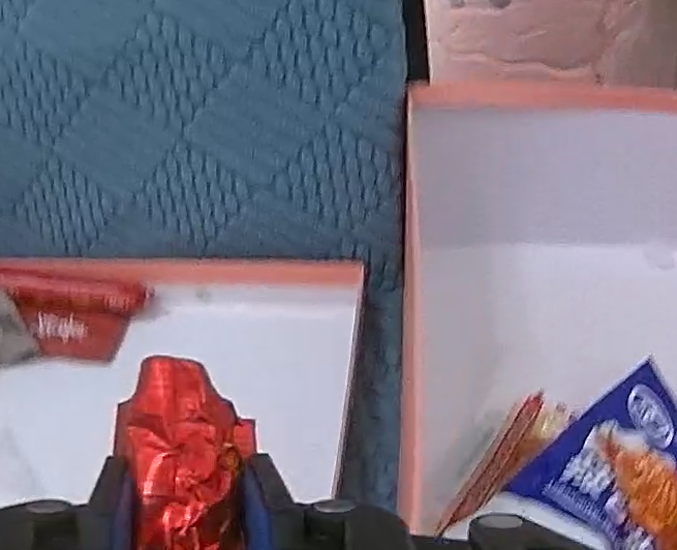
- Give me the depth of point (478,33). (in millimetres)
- 1014 millimetres
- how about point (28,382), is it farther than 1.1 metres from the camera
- No
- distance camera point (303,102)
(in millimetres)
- 421 millimetres
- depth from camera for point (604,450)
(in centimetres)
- 34.6 centimetres
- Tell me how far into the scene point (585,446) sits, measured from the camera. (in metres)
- 0.347 metres
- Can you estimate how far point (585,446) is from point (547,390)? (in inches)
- 2.7 inches
